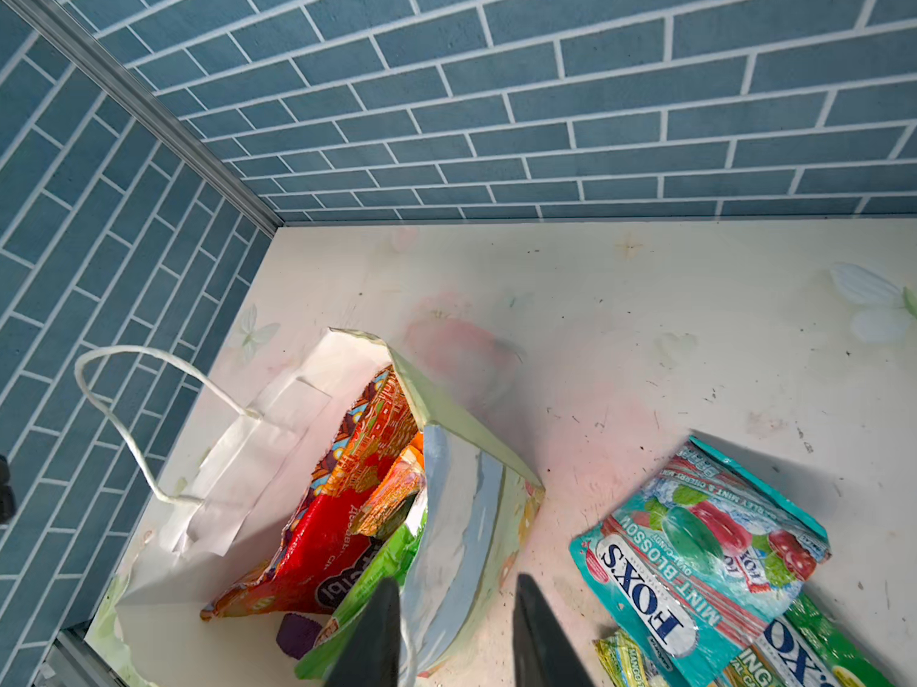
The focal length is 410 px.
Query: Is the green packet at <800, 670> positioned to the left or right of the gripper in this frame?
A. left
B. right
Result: B
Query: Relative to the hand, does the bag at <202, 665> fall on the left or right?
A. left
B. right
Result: A
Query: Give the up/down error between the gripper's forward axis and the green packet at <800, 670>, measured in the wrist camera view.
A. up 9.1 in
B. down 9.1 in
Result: B
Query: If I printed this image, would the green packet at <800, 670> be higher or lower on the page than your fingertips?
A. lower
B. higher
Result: A
